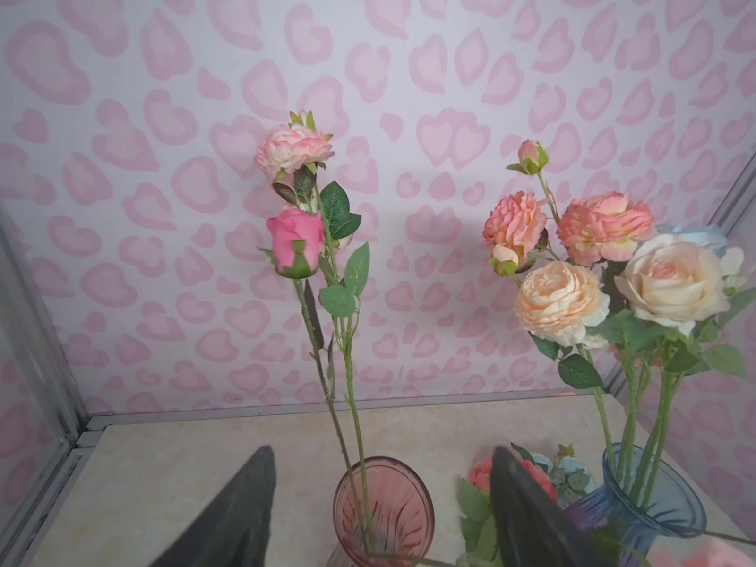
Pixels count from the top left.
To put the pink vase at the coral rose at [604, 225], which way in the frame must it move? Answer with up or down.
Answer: up
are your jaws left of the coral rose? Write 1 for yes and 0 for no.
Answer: 1
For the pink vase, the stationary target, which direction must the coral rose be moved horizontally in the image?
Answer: left
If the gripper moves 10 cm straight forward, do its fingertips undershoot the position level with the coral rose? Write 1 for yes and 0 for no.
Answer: 1
